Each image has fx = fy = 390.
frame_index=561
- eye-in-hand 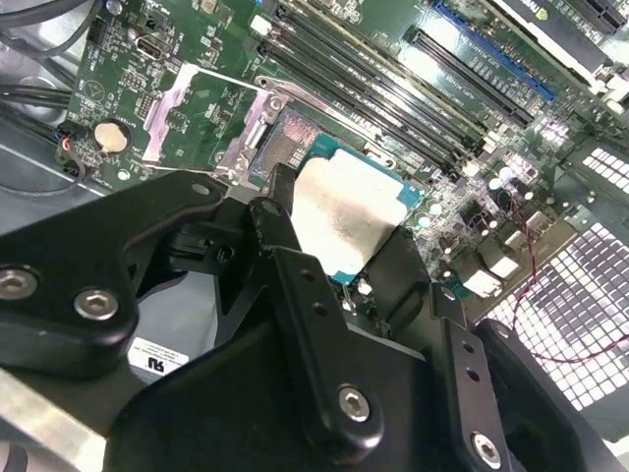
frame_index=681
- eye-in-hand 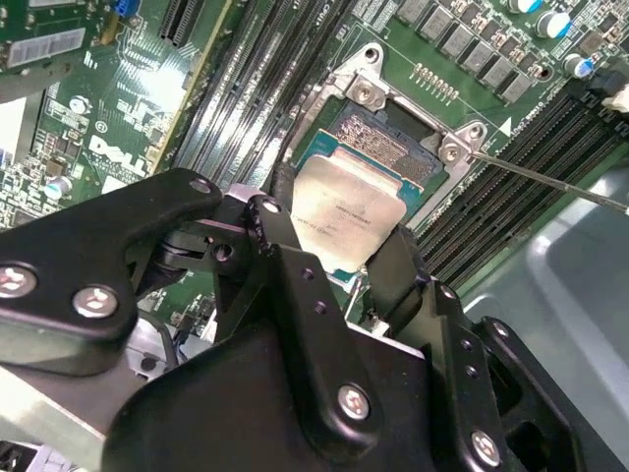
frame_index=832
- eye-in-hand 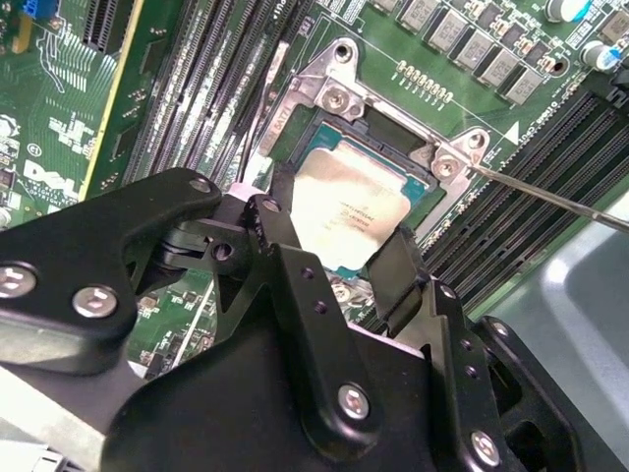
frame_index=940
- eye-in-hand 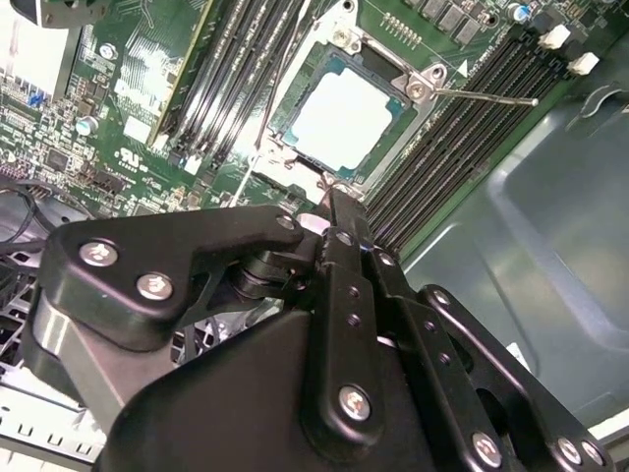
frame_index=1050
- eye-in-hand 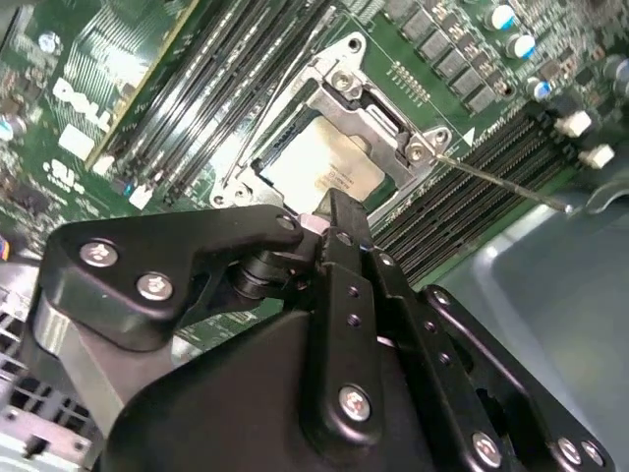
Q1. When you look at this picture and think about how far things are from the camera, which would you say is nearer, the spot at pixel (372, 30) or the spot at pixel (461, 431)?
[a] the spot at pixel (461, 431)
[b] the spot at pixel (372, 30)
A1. a

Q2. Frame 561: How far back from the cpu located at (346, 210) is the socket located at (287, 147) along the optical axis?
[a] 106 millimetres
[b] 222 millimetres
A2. a

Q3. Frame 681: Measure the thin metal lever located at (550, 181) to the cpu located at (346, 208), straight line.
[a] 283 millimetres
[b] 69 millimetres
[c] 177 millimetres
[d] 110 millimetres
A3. b

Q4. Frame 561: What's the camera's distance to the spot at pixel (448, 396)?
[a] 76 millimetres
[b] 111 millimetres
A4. a

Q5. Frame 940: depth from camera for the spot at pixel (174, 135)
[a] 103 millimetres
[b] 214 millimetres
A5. b

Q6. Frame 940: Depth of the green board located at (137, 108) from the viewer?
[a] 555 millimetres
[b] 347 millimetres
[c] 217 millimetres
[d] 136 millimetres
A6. c

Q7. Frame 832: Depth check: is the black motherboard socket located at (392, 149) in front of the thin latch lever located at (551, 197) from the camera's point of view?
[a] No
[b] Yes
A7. a

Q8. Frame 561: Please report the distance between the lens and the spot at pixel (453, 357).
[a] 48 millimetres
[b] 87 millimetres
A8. b

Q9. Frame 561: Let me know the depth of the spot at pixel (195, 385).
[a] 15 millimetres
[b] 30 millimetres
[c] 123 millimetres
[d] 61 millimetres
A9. d

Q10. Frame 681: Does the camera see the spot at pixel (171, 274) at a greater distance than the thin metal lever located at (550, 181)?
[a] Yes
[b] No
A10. b

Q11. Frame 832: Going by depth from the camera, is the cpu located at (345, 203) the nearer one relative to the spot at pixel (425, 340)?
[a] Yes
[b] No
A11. b

